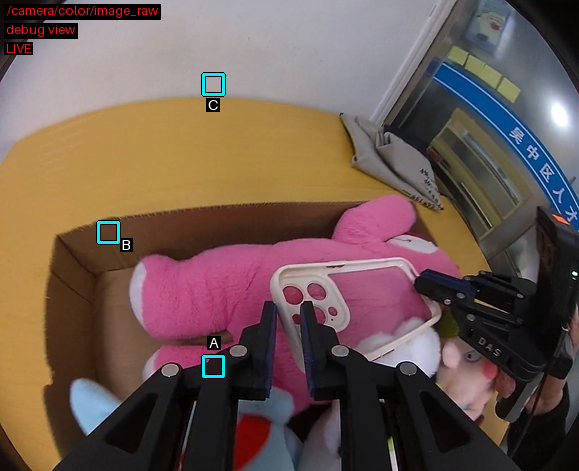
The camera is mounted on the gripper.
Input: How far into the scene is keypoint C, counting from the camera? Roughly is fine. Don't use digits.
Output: forty-six centimetres
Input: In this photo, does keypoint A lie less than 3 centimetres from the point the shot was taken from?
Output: nope
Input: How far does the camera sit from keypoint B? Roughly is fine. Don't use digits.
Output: fifteen centimetres
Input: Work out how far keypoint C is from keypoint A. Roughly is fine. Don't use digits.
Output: sixty-five centimetres
